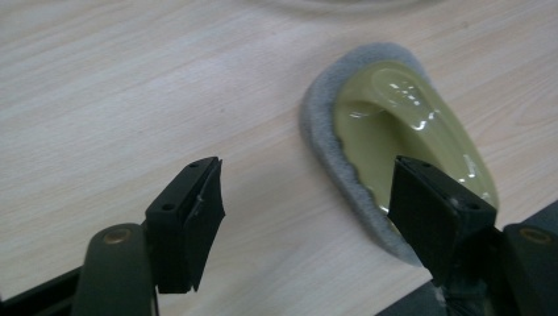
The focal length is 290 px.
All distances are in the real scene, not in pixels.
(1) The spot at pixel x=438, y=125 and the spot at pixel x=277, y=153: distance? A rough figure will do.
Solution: It's about 8cm.
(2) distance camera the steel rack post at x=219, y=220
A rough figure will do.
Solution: I can't find the steel rack post in this picture.
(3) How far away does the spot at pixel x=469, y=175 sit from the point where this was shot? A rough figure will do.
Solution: I'd say 13cm.
